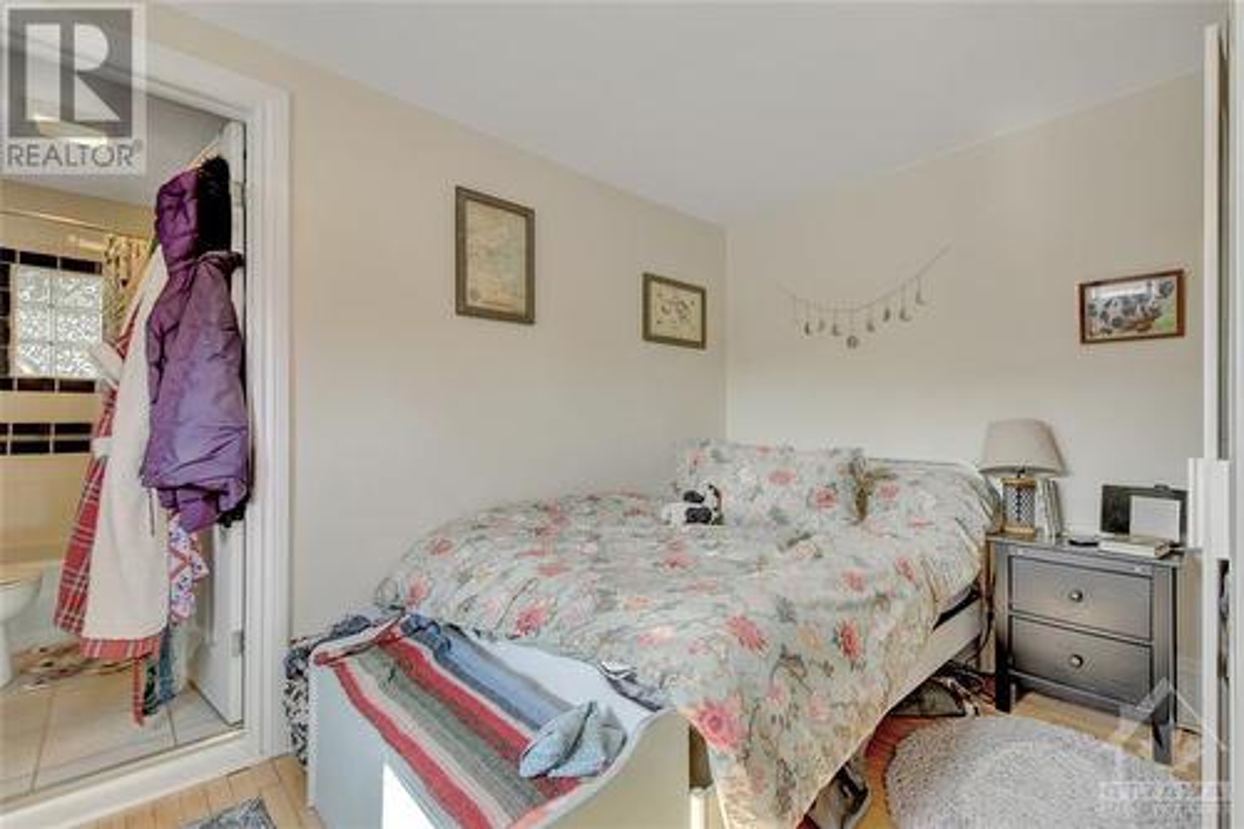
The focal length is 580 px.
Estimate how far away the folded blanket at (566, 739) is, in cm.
113.0
